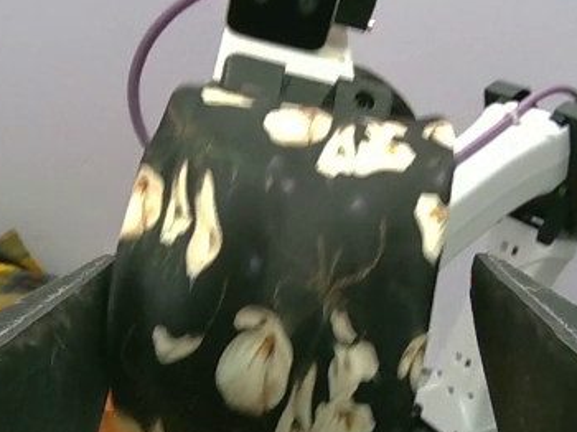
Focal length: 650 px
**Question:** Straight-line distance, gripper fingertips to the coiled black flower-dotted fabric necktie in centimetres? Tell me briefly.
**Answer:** 3 cm away.

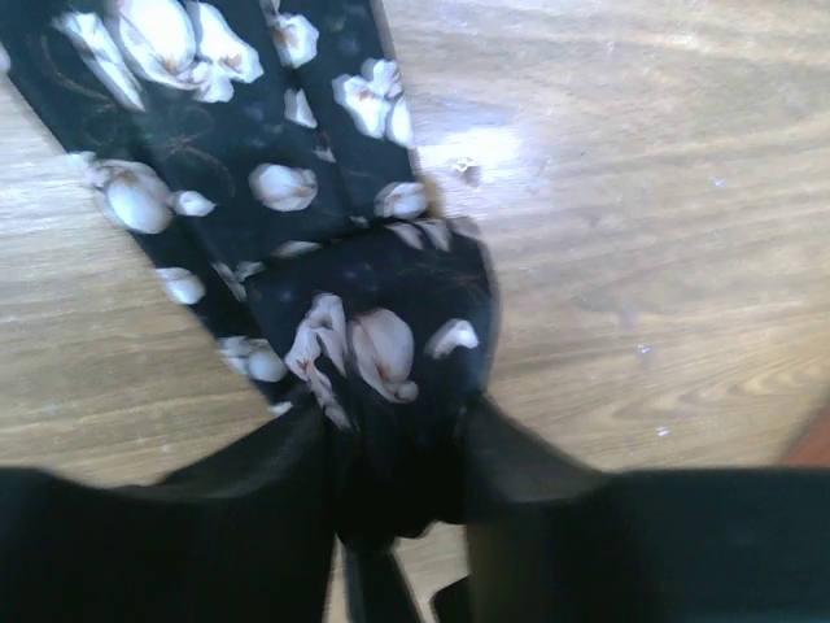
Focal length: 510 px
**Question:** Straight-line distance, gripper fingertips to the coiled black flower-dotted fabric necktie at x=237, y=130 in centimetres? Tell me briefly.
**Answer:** 8 cm away.

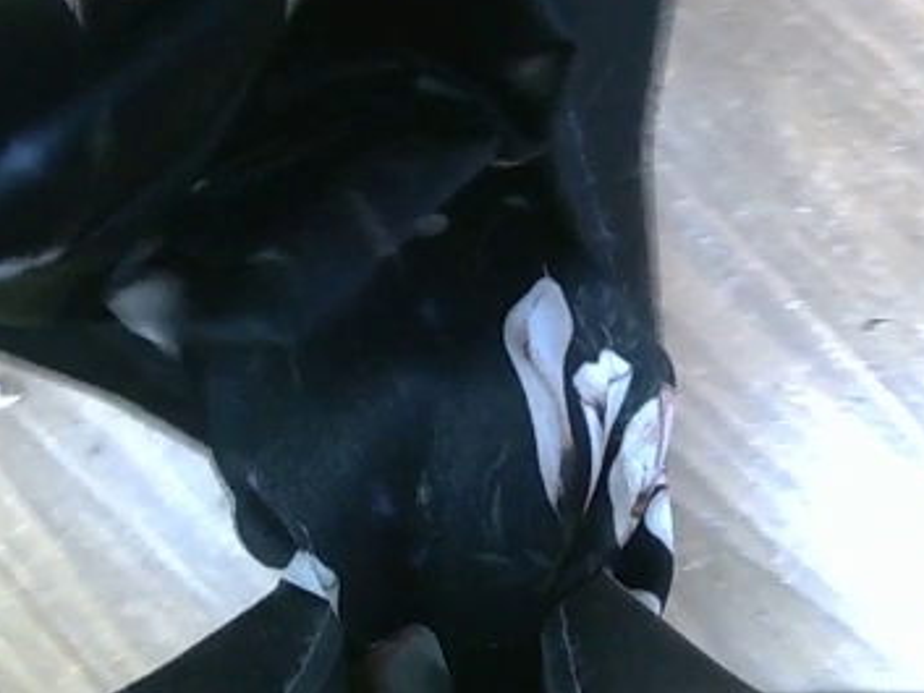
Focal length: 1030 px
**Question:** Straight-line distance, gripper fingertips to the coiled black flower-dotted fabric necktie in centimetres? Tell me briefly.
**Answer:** 7 cm away.

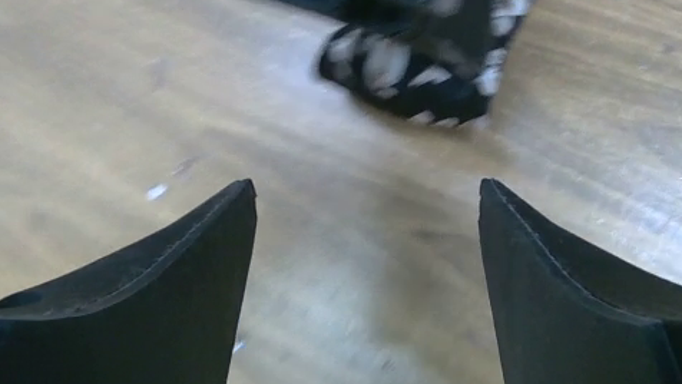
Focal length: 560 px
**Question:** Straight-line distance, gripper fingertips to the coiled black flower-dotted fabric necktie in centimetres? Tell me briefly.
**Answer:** 4 cm away.

